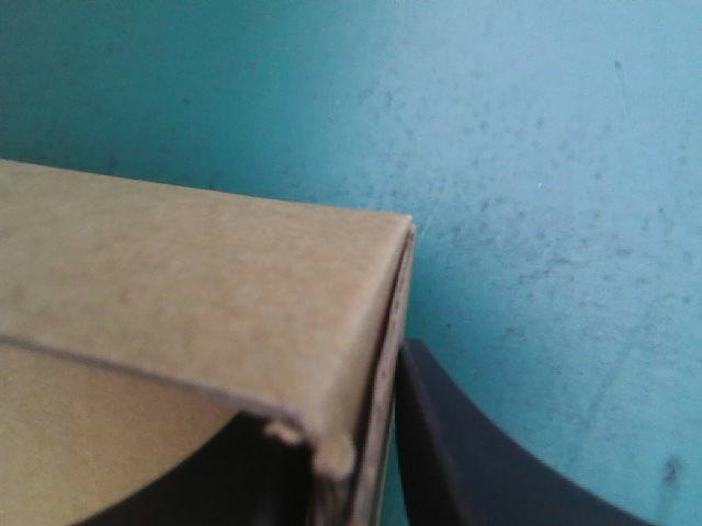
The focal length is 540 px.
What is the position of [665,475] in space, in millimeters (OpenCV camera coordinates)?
(107, 81, 185)

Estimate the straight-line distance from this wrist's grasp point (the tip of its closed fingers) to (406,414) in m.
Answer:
0.022

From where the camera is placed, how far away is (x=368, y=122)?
0.213 m

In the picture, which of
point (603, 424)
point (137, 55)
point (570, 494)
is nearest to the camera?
point (570, 494)

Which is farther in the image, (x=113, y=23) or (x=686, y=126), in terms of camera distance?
(x=113, y=23)

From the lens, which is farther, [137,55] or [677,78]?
[137,55]

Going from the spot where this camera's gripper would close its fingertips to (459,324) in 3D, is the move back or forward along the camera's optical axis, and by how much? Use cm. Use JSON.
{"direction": "forward", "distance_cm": 7.9}

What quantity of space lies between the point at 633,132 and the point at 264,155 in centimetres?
13.8

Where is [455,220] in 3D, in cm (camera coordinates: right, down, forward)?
(4.0, -0.6, 20.4)

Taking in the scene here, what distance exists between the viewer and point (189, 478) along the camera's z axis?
2.73 inches

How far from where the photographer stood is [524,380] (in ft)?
0.641

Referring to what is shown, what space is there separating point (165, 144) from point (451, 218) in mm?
122

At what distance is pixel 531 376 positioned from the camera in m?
0.195

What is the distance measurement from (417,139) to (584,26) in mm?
73

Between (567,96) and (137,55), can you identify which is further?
(137,55)

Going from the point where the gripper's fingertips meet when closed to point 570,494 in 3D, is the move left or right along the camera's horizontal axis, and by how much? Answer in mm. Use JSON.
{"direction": "right", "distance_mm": 25}

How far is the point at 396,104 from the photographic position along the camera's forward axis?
212mm

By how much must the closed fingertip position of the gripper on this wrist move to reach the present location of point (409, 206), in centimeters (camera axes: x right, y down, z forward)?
(2.2, -4.4, 8.5)

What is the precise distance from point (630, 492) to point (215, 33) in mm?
233

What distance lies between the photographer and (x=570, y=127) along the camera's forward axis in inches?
7.85

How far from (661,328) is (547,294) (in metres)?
0.039

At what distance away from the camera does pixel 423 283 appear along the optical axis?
205 mm

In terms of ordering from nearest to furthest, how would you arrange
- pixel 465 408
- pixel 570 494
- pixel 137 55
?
1. pixel 570 494
2. pixel 465 408
3. pixel 137 55

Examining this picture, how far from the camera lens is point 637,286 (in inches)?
7.53

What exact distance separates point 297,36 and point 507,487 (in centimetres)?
19.5

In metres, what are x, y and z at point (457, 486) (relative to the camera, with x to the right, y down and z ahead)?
(0.013, 0.031, 0.067)

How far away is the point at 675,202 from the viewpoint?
19.1cm
